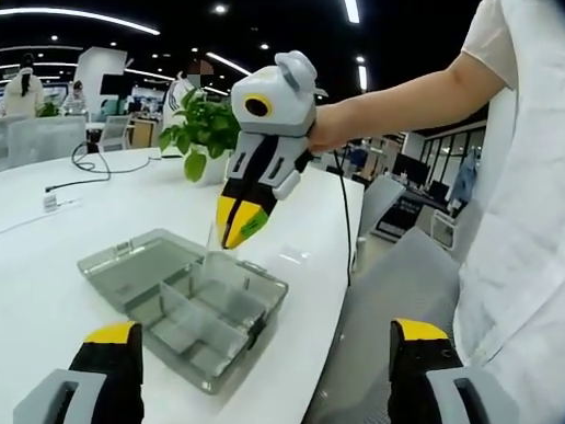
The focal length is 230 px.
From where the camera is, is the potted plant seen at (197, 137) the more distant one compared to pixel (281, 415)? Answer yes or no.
Yes.
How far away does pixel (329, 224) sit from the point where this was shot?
68.4 cm from the camera.
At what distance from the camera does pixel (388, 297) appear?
About 27.6 cm from the camera.
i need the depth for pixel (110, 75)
240.9 cm or so.
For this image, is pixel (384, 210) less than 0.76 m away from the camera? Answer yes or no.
No.
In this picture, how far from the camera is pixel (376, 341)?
22.6 cm or so.
